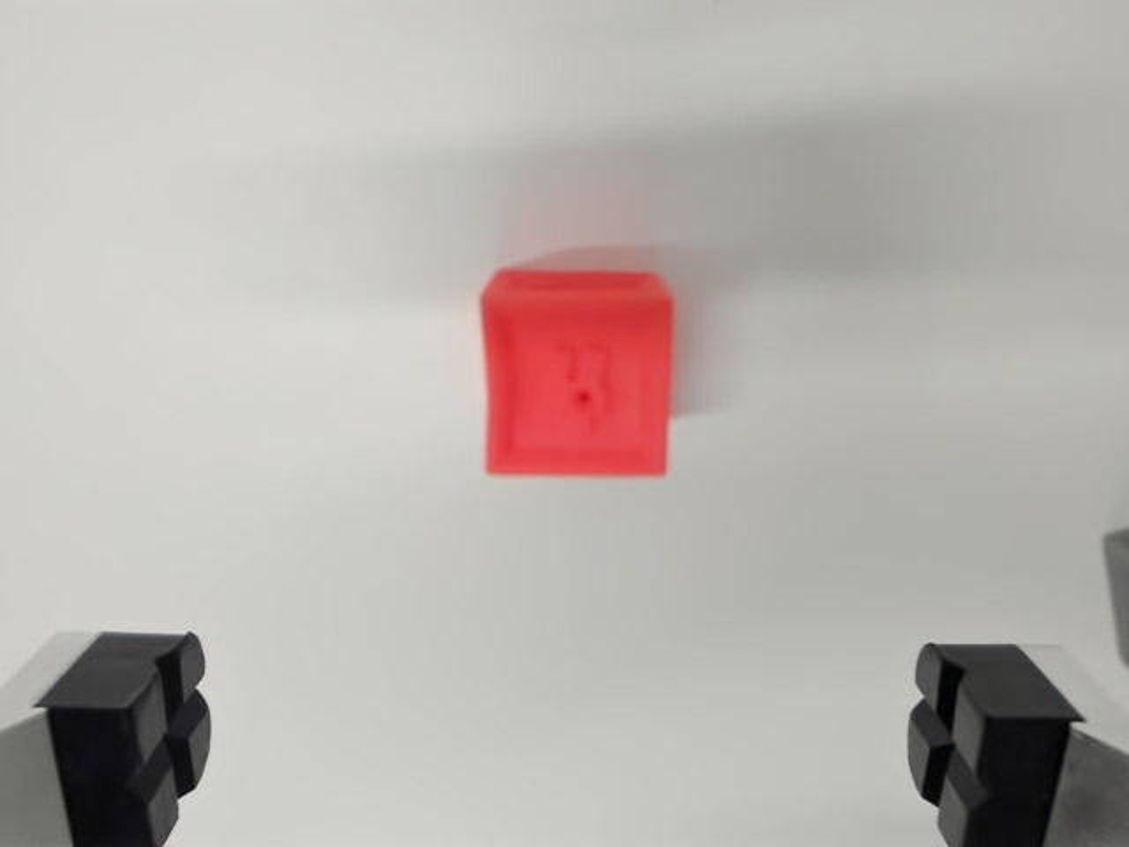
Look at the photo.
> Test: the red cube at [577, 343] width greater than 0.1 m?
no
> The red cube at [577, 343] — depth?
25.1 cm
